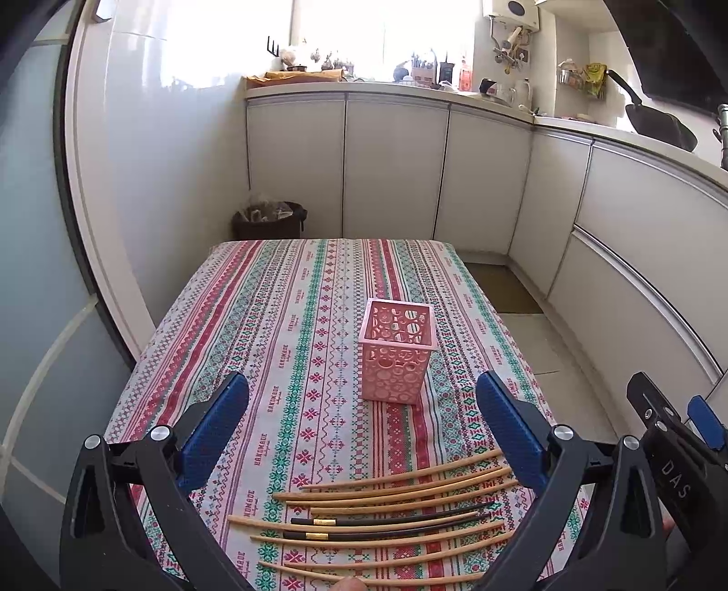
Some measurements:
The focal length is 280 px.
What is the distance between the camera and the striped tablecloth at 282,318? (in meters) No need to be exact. 0.43 meters
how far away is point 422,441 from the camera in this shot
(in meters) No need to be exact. 0.27 meters
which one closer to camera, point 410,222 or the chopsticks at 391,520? the chopsticks at 391,520
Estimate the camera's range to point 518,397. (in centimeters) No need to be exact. 31 centimeters
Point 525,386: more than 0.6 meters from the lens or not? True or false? false
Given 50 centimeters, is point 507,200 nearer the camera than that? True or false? false
